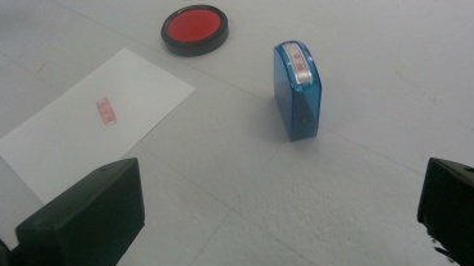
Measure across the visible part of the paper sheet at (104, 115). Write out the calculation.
Actual span: about 14.7 cm
Edges: (21, 177), (164, 72)
Span in pixels = sqrt((164 - 21)^2 + (177 - 72)^2) = 177 px
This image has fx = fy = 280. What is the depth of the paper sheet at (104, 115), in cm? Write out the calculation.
Distance = focal length * actual span / span in pixels = 280 * 14.7 / 177 = 23.3 cm
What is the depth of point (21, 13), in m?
0.35
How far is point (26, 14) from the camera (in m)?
0.35
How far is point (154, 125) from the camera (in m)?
0.23
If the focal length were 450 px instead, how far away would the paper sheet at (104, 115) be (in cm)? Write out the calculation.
Distance = focal length * actual span / span in pixels = 450 * 14.7 / 177 = 37.4 cm
